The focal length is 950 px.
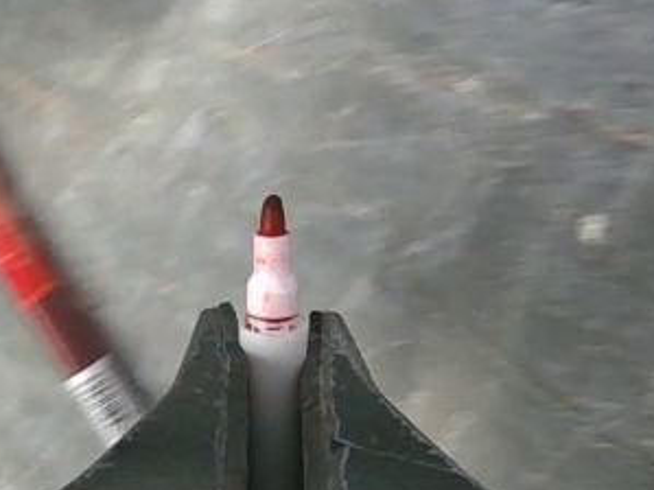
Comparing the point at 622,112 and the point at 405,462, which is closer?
the point at 405,462

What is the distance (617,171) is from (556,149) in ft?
0.039

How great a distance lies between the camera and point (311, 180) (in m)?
0.189

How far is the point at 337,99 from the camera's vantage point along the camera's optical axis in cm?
18.4

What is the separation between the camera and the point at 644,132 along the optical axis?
17.4cm

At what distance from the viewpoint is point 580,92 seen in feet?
0.572

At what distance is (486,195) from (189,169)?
60 mm

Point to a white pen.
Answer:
(272, 283)

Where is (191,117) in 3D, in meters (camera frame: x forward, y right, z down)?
(0.191, -0.028, -0.026)

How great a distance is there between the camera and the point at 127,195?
19.9 centimetres

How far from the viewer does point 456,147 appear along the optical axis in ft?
0.596

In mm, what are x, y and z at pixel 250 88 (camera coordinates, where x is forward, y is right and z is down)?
(187, -15, -31)

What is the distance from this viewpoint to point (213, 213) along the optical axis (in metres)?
0.195

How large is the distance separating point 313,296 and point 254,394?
8.6 cm

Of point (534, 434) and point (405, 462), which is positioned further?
point (534, 434)

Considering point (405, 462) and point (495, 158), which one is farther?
point (495, 158)

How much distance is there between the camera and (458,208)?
185 mm

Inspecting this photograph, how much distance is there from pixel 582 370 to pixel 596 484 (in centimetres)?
2.4
